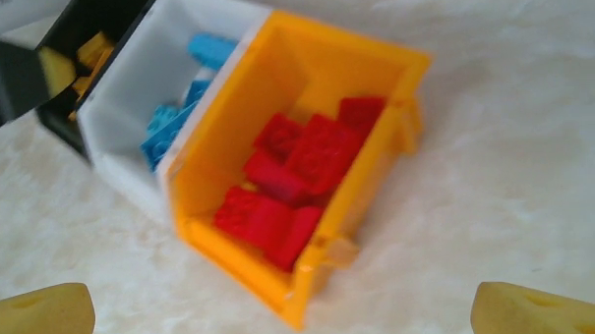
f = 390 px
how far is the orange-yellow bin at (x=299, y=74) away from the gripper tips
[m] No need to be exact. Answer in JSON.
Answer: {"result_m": 0.24}
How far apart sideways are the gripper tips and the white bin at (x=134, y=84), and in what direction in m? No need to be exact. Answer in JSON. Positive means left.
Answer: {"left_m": 0.13}
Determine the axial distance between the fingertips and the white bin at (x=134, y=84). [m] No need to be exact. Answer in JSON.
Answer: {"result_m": 0.27}
